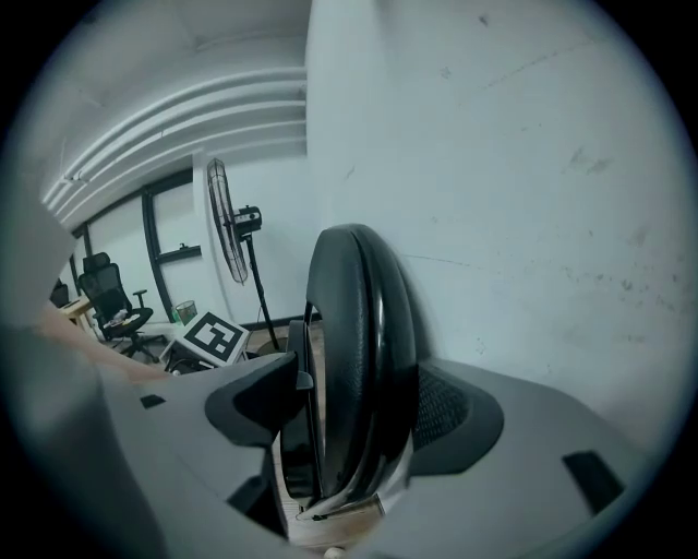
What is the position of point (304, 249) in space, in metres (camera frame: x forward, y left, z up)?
(1.482, 0.401, 0.248)

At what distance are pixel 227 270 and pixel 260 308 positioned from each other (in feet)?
1.602

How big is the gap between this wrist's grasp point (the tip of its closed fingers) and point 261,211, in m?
1.553

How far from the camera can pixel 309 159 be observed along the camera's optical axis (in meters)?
1.275

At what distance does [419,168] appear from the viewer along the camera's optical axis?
0.091 m

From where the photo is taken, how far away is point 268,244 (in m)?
1.393

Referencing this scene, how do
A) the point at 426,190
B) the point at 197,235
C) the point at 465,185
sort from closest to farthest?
the point at 465,185, the point at 426,190, the point at 197,235

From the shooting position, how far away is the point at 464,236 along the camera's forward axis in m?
0.071

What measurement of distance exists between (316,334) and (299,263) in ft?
2.265

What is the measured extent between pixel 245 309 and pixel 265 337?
0.350 metres

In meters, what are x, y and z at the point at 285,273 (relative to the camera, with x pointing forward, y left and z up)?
(1.499, 0.596, 0.026)

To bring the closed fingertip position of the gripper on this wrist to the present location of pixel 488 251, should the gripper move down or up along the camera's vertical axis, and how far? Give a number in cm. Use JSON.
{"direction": "up", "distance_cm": 6.4}

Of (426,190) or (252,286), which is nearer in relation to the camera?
(426,190)

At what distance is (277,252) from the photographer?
4.698 ft

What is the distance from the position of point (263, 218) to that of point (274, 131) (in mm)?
821

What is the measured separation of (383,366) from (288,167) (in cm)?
164.5

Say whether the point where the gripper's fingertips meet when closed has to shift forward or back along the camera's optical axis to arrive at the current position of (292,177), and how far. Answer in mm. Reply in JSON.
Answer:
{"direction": "forward", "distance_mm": 1184}

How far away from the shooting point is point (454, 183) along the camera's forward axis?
6.9 centimetres

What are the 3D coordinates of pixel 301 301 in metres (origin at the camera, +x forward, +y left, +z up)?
(1.622, 0.473, -0.259)

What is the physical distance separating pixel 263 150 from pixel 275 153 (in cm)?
11.6

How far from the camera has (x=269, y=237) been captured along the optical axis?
1.382m

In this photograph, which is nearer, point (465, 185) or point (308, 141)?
point (465, 185)

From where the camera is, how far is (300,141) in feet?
3.961

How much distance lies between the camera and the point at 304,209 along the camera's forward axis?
4.557 ft

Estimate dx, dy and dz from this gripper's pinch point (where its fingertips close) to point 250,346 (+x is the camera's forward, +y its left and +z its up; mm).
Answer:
(1221, 900, -599)

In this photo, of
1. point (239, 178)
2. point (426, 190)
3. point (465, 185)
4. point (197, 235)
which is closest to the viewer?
point (465, 185)

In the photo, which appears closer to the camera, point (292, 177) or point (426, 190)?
point (426, 190)
